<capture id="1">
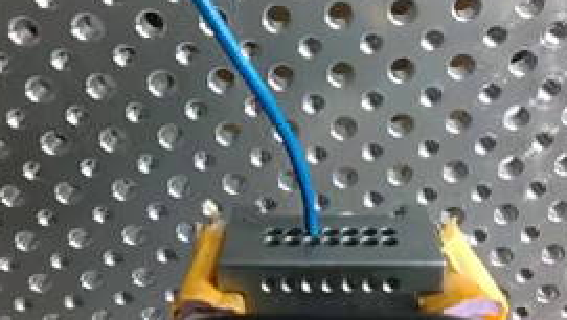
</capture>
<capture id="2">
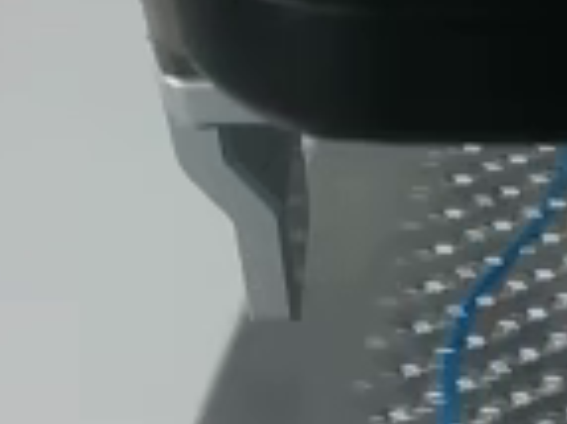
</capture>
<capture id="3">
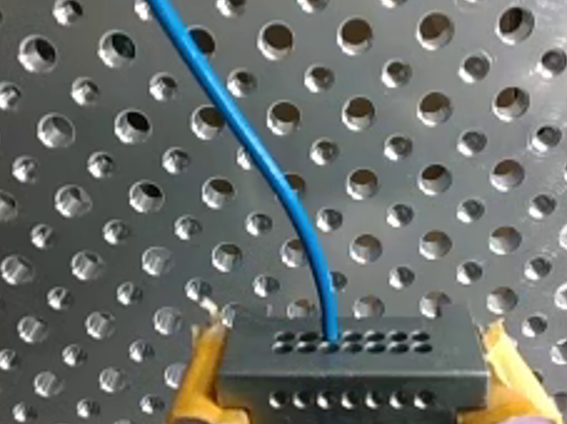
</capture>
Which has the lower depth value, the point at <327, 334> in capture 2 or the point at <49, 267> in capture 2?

The point at <327, 334> in capture 2.

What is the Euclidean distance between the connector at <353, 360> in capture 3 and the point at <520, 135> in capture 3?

About 4.3 in.

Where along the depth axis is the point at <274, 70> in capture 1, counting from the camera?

About 8.4 in.

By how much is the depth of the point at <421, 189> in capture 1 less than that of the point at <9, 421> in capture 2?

8.8 in.

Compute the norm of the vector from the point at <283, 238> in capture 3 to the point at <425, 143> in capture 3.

About 1.9 in.

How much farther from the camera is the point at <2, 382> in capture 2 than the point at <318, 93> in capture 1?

9.9 in.

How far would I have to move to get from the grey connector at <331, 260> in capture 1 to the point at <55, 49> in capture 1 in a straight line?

About 5.4 in.

